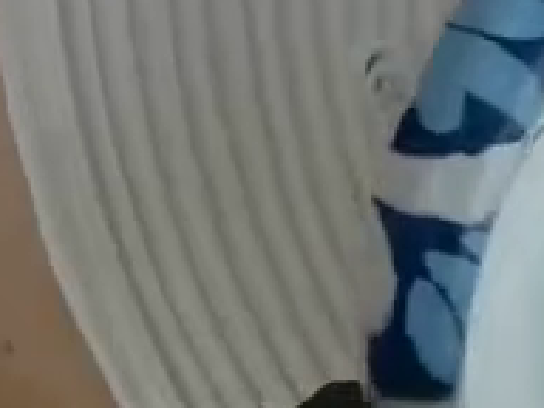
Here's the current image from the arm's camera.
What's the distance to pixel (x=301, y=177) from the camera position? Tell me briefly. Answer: Depth: 15.6cm.
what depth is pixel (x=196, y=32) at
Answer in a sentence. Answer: I'd say 15.3cm.
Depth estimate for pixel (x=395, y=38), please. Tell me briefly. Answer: Depth: 15.7cm.
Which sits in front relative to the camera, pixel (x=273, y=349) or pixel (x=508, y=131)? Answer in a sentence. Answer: Pixel (x=508, y=131) is closer.
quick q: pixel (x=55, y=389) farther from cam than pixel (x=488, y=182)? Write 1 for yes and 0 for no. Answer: 1
